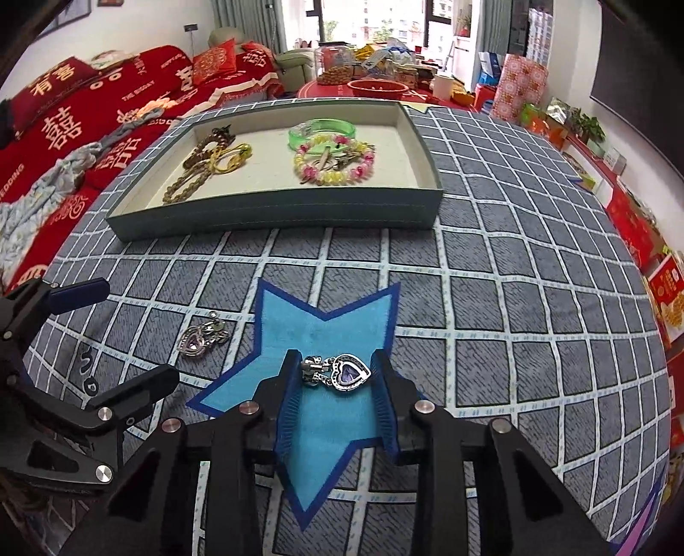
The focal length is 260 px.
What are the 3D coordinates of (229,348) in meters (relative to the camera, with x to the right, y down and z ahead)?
(-0.059, 0.031, 0.136)

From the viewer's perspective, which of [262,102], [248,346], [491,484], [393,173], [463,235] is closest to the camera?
[491,484]

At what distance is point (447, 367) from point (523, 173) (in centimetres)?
26.8

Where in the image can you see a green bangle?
[320,128]

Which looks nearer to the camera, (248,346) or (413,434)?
(413,434)

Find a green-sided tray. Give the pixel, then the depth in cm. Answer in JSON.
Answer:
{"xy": [273, 216], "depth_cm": 17.3}

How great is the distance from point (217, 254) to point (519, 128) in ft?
1.74

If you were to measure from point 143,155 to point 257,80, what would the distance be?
171.4cm

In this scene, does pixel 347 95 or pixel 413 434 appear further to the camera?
pixel 347 95

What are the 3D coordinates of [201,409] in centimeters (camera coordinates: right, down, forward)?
(-7.1, 6.2, 11.7)

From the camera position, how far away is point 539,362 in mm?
118

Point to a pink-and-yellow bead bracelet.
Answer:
[333, 164]

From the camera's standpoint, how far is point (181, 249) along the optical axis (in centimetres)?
18.2

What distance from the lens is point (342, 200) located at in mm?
160

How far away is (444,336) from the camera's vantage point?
0.13 meters

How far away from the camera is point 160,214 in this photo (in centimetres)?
16.8

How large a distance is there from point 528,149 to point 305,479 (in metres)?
0.47

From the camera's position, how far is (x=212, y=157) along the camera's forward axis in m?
0.23

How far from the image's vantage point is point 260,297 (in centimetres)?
15.3

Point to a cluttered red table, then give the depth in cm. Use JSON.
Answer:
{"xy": [322, 90], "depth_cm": 80.6}

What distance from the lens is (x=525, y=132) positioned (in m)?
0.32

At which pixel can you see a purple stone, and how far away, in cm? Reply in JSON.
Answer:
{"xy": [199, 340], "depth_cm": 13.6}

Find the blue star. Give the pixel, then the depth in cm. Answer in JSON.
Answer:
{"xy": [325, 338], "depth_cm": 13.7}
